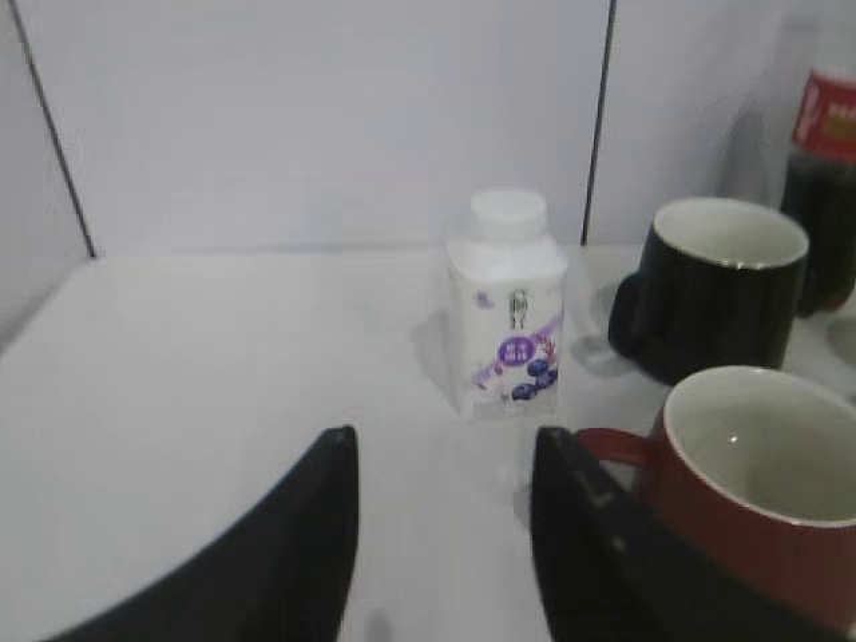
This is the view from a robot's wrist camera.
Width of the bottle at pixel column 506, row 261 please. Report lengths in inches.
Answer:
2.2 in
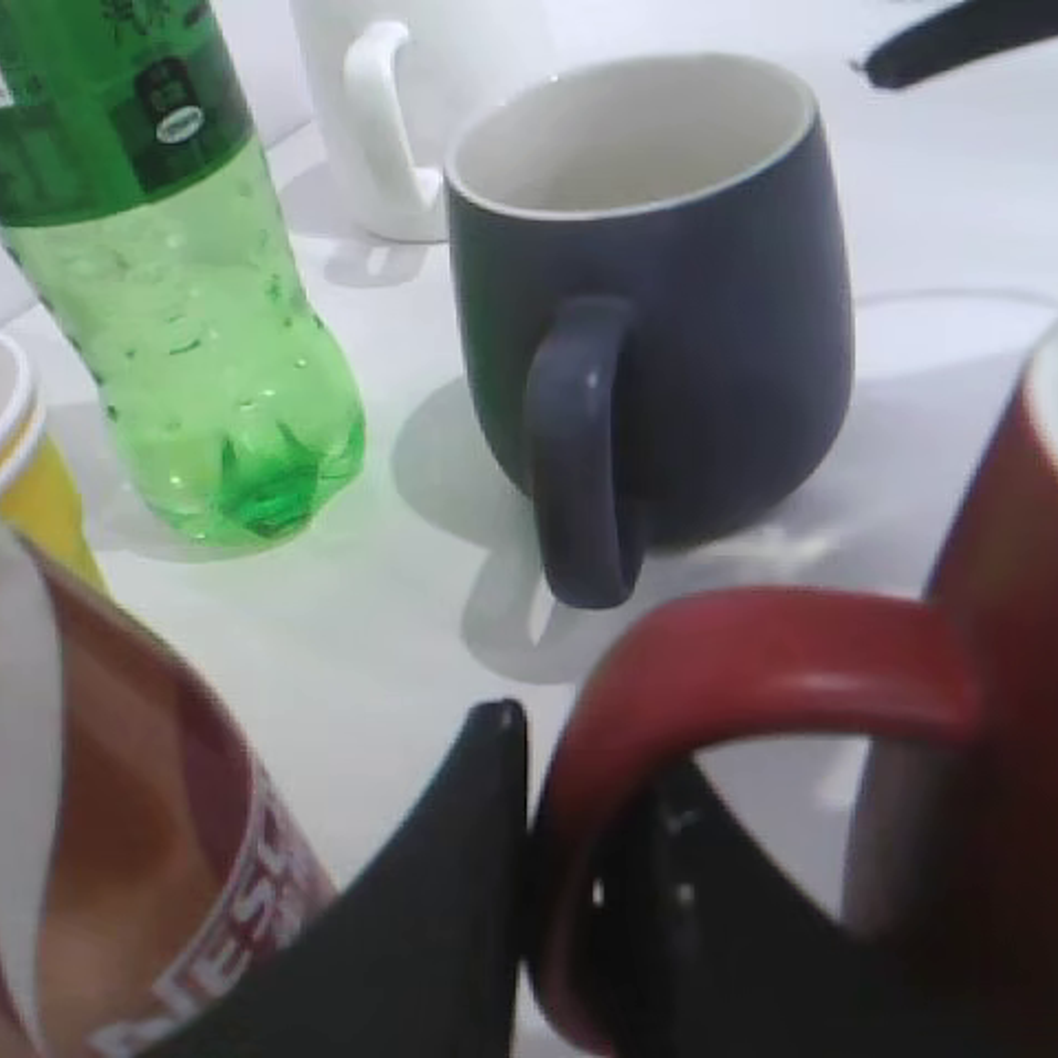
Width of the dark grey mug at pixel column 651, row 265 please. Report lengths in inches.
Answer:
3.3 in
